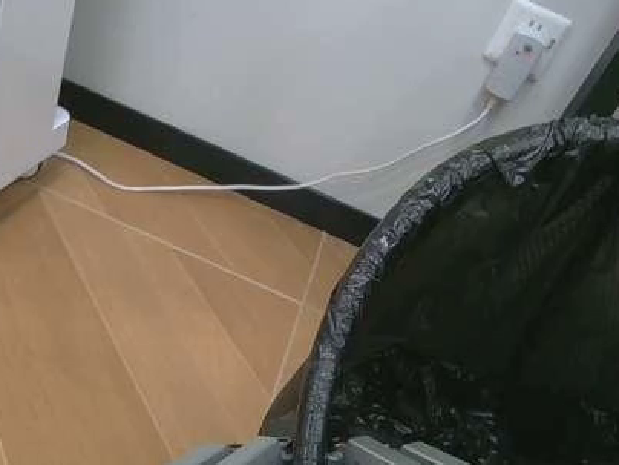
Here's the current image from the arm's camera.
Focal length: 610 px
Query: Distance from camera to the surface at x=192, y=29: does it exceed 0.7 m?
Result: Yes
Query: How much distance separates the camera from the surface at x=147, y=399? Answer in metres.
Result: 0.60 m
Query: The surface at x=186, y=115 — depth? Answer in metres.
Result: 1.00 m
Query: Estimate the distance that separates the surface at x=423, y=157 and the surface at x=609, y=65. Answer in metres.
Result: 0.29 m
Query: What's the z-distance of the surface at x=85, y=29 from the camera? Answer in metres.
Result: 0.97 m
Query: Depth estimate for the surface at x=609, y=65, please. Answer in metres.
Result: 0.74 m
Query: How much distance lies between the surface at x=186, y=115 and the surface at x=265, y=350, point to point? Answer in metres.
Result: 0.45 m
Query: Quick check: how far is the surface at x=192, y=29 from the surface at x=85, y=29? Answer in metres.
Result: 0.18 m
